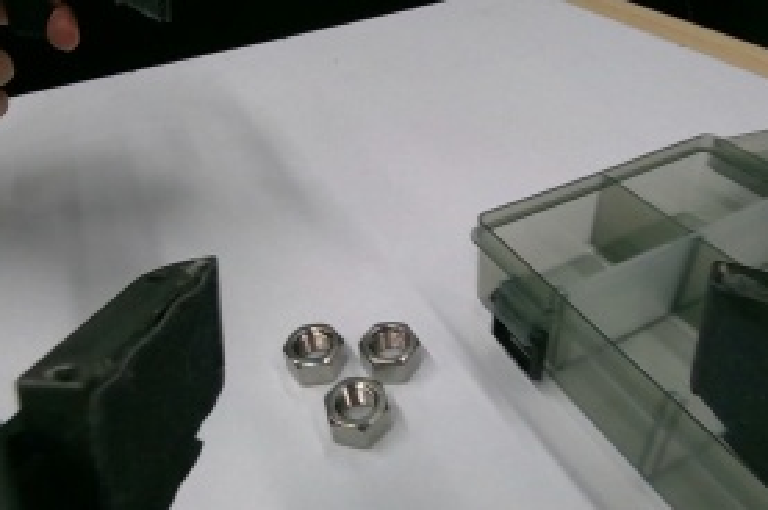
> Width across the small steel hex nut at (392, 353), please.
Around 0.9 in.
> How far does the camera sit from the small steel hex nut at (392, 353)?
Around 9.1 in.
